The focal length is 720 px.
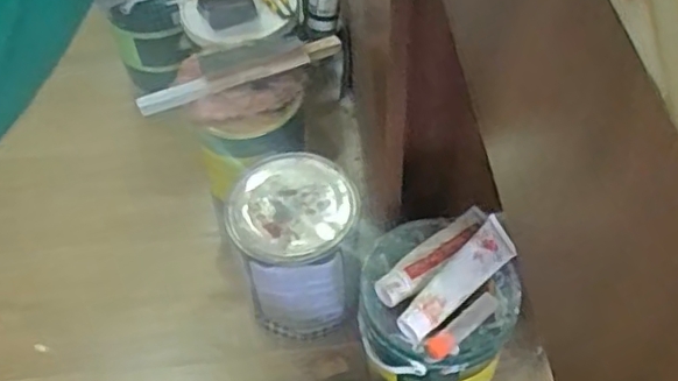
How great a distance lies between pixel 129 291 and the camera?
104.1 centimetres

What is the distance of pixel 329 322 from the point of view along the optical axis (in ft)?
3.074

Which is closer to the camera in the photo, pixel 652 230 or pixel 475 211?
pixel 652 230

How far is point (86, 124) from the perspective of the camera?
1216 millimetres

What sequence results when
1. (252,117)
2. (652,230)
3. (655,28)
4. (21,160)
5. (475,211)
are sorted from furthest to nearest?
1. (21,160)
2. (252,117)
3. (475,211)
4. (652,230)
5. (655,28)

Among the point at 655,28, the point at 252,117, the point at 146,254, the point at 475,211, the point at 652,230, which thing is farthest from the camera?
the point at 146,254

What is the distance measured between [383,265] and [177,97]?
13.79 inches

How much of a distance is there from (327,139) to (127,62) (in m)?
0.363

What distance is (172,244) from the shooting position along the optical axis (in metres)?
1.088

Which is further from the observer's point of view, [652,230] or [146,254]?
[146,254]

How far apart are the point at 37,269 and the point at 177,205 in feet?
0.727

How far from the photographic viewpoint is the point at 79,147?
120.7 centimetres

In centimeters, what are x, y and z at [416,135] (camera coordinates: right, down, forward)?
(11.0, -7.8, 102.0)

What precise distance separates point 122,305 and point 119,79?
1.398ft

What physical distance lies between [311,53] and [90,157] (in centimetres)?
45.2

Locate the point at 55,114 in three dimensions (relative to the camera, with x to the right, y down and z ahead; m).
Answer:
(-0.483, -0.129, 1.230)

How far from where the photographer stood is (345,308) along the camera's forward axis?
0.932m

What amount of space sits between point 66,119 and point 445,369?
80.2 centimetres

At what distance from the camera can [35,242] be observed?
1089 millimetres

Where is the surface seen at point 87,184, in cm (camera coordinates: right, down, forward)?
(-40.1, -0.9, 115.7)

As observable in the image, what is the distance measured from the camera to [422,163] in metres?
1.035

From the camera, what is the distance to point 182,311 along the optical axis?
1.014 metres

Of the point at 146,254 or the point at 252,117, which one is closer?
the point at 252,117
